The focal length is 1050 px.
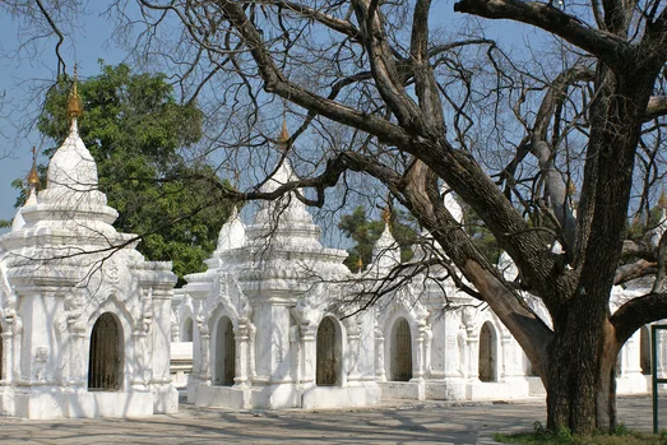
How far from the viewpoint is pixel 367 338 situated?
907 inches

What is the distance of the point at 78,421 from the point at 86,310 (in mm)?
2218

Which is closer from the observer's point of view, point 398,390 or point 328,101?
point 328,101

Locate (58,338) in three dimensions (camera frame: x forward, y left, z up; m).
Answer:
(18.52, 4.87, -2.05)

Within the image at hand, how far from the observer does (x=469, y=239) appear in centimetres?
1348

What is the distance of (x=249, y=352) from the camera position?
858 inches

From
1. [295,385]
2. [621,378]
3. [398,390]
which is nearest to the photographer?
[295,385]

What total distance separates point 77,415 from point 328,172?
7.97m

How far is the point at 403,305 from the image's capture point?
85.0 feet

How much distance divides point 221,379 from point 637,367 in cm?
1455

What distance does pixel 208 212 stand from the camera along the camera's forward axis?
14.5 metres

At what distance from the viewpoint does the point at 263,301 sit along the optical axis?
21732 mm

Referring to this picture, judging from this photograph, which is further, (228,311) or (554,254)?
(228,311)

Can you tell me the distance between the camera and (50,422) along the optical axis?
1712 centimetres

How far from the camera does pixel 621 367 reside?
3114 cm

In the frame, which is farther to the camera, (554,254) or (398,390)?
(398,390)

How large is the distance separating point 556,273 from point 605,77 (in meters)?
2.37

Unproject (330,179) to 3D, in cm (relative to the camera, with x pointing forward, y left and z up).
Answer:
(1296, 3, 54)

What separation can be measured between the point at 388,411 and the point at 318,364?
2607mm

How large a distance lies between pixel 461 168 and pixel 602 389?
10.1ft

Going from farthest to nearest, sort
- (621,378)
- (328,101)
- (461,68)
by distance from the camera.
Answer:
1. (621,378)
2. (461,68)
3. (328,101)

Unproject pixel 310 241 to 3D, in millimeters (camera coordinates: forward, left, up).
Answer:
(23292, 510, -425)

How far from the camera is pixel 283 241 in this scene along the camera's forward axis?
2262 cm
